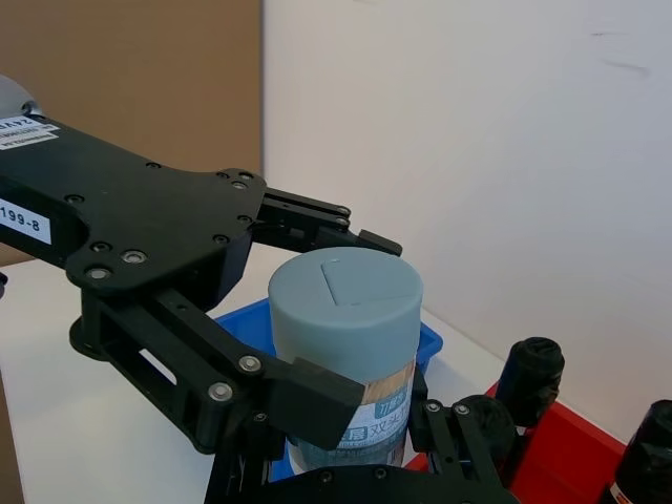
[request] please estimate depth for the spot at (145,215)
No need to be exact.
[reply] 12 cm
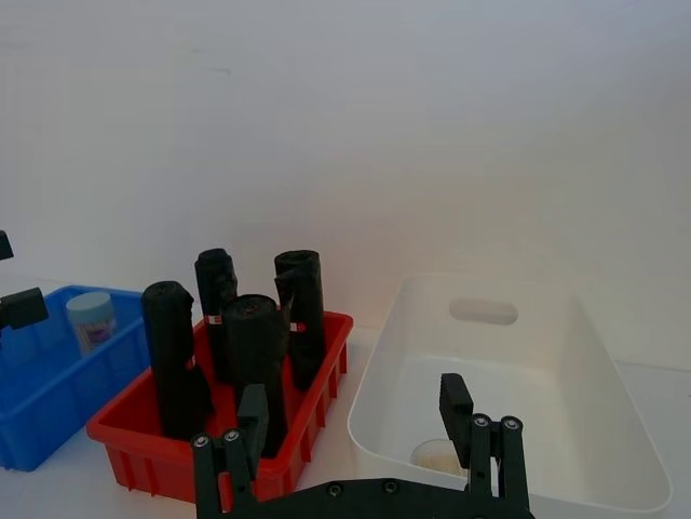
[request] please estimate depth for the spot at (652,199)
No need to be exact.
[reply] 46 cm
